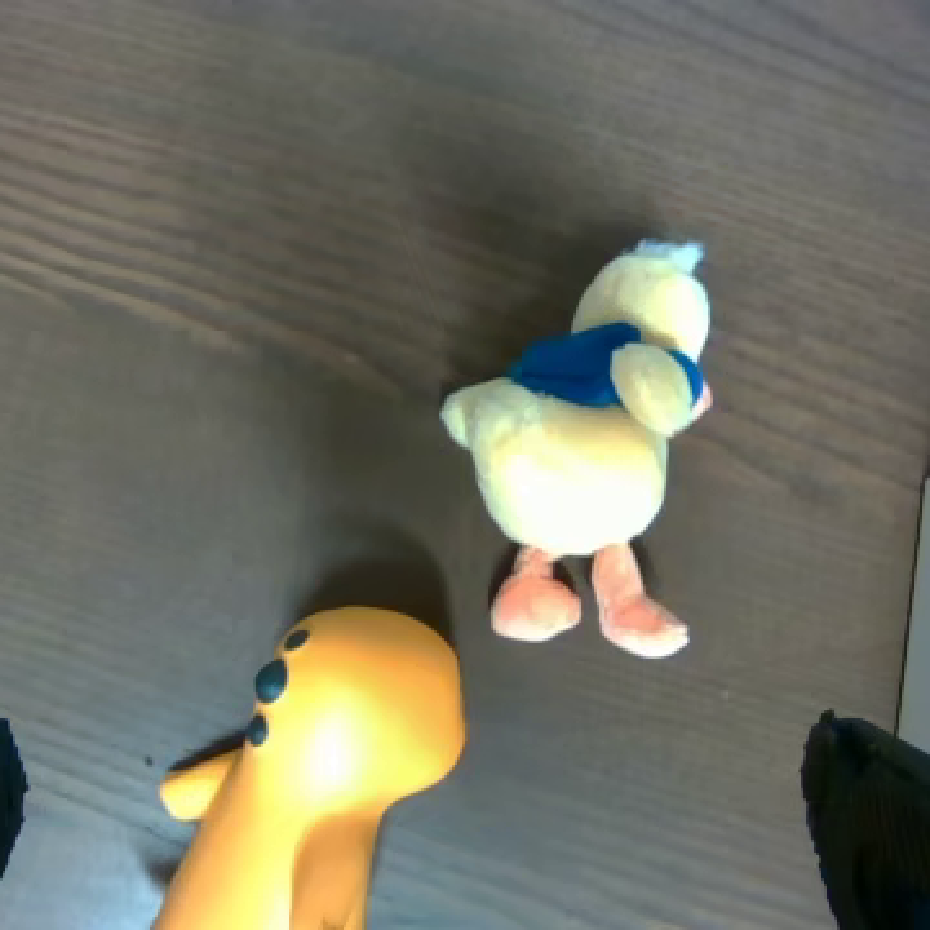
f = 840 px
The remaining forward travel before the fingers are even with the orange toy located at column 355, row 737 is 0.115 meters.
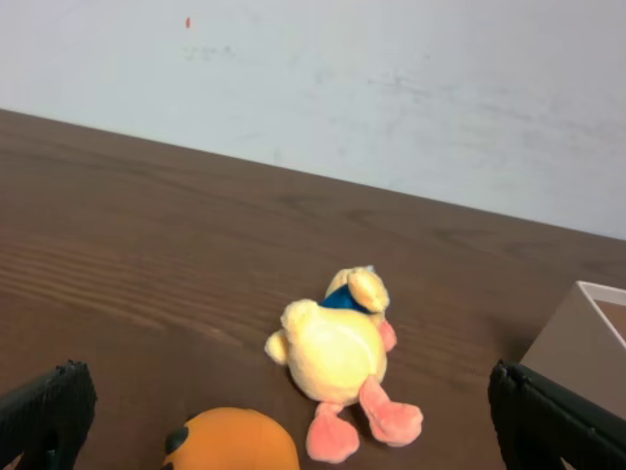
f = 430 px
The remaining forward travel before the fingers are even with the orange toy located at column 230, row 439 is 0.061 meters.
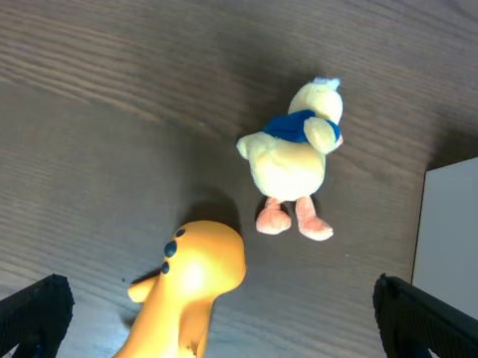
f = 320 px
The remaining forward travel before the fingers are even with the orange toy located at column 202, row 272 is 0.117 meters.
